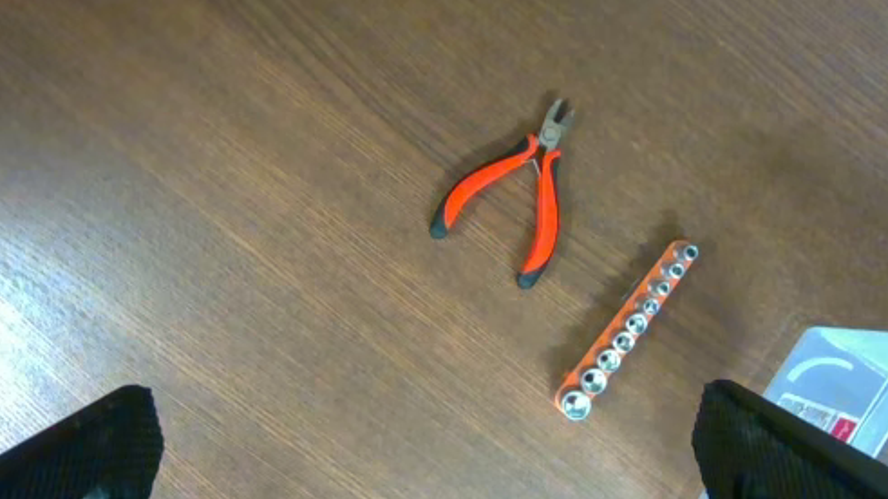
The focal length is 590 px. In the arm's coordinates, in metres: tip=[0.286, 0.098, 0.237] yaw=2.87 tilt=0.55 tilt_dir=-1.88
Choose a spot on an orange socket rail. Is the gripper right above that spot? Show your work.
Orange socket rail: at (585, 384)
Where the gripper would land: (420, 307)
Error right in the picture ~ 0.092 m
Error up in the picture ~ -0.041 m
Picture right, in the arm's axes = (cos(yaw), sin(yaw)) = (cos(2.87), sin(2.87)) = (-0.963, 0.268)
Picture up, in the arm's axes = (-sin(yaw), cos(yaw)) = (-0.268, -0.963)
Move = error right * picture right + error up * picture up = 0.092 * (-0.963, 0.268) + (-0.041) * (-0.268, -0.963) = (-0.078, 0.064) m
Target = tip + move = (0.286, 0.098) + (-0.078, 0.064) = (0.208, 0.162) m
Length of the move = sqrt((-0.078)**2 + 0.064**2) = 0.101 m
Lined up (within 0.02 m)? 0.101 >= 0.02, so no
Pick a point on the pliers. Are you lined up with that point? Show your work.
Pliers: at (492, 170)
Where the gripper would land: (420, 307)
Error right in the picture ~ 0.041 m
Error up in the picture ~ 0.080 m
Picture right, in the arm's axes = (cos(yaw), sin(yaw)) = (cos(2.87), sin(2.87)) = (-0.963, 0.268)
Picture up, in the arm's axes = (-sin(yaw), cos(yaw)) = (-0.268, -0.963)
Move = error right * picture right + error up * picture up = 0.041 * (-0.963, 0.268) + 0.080 * (-0.268, -0.963) = (-0.061, -0.066) m
Target = tip + move = (0.286, 0.098) + (-0.061, -0.066) = (0.225, 0.032) m
Length of the move = sqrt((-0.061)**2 + (-0.066)**2) = 0.090 m
Lined up (within 0.02 m)? 0.090 >= 0.02, so no
